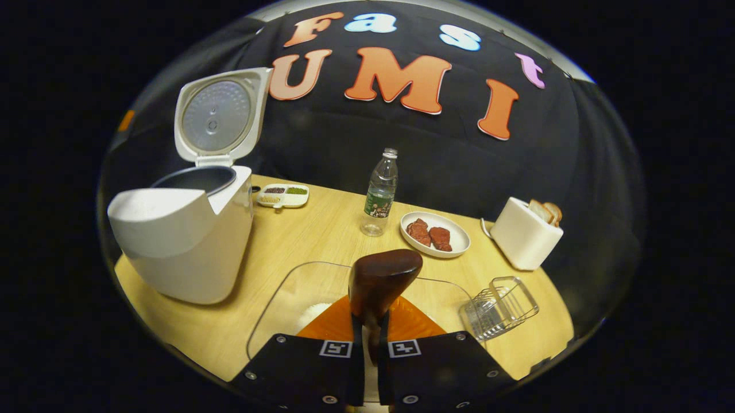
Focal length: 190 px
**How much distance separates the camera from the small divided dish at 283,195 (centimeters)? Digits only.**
52.7

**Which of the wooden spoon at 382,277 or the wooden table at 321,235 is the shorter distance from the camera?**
wooden spoon

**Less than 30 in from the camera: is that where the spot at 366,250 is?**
Yes

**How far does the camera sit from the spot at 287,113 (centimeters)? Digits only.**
61.9

